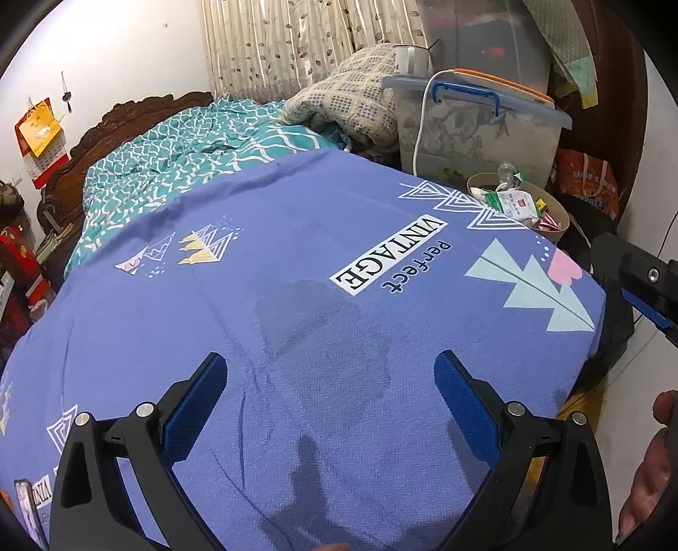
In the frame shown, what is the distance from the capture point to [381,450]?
14.3cm

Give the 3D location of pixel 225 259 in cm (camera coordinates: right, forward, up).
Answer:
(-14.0, 31.8, 3.3)

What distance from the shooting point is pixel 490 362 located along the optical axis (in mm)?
172

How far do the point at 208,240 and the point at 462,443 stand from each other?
15.89 inches

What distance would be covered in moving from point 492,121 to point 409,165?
27.5 cm

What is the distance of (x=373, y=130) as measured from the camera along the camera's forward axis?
0.596m

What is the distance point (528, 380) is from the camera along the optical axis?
15.3 centimetres

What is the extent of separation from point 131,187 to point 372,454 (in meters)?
1.307

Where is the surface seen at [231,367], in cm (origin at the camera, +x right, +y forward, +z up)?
(-8.6, 20.0, -7.0)

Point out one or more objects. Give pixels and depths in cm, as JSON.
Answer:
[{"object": "blue cloth", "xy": [297, 297], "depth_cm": 24.9}]

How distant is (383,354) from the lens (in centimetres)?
19.5

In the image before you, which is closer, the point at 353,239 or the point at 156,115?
the point at 353,239

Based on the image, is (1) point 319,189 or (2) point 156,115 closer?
(1) point 319,189

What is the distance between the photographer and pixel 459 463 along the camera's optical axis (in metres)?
0.126

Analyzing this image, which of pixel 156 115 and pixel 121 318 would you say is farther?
pixel 156 115

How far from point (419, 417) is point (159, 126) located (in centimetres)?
226.7

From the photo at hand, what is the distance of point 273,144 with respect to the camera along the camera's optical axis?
0.667 m

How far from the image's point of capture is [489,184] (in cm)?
44.4
